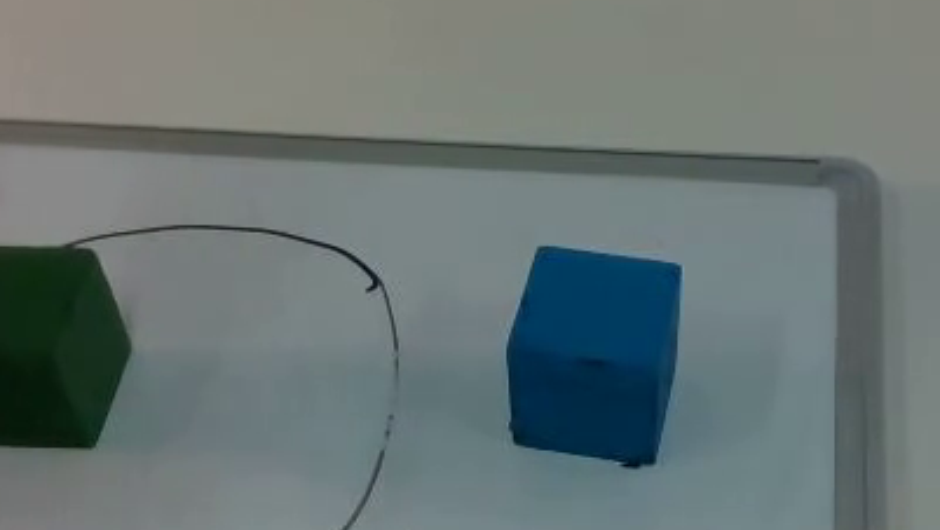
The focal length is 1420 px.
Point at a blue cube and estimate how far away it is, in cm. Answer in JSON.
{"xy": [591, 355], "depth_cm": 44.5}
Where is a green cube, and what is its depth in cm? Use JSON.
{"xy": [19, 345], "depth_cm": 45.4}
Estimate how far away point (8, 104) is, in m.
0.63
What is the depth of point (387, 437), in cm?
49.3
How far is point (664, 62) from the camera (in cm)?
64.5
